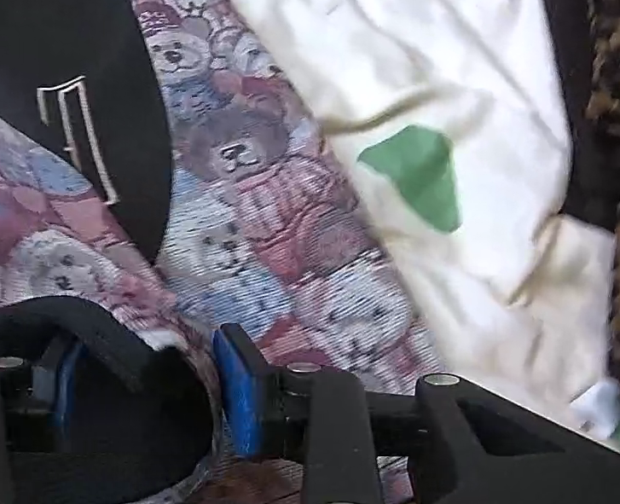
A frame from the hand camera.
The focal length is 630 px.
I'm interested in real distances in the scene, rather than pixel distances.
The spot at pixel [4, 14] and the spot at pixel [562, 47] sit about 11.6 in from each other.
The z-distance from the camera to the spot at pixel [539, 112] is 11.8 in.
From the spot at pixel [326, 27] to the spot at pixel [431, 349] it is 7.0 in.
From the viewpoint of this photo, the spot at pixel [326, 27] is 12.2 in away.
